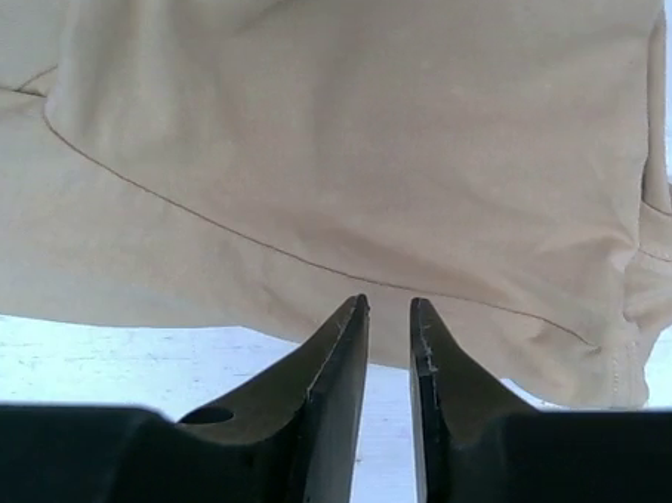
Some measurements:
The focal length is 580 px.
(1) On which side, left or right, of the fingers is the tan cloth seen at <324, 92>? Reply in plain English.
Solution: Left for the tan cloth seen at <324, 92>.
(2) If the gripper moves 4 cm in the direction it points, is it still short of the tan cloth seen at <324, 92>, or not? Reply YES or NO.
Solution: YES
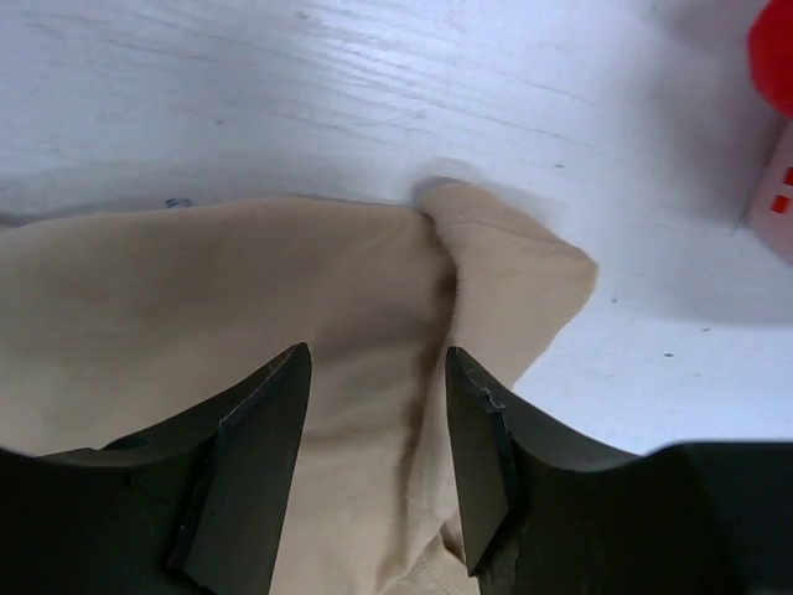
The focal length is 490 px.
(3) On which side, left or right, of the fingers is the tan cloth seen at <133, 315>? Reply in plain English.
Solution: Left for the tan cloth seen at <133, 315>.
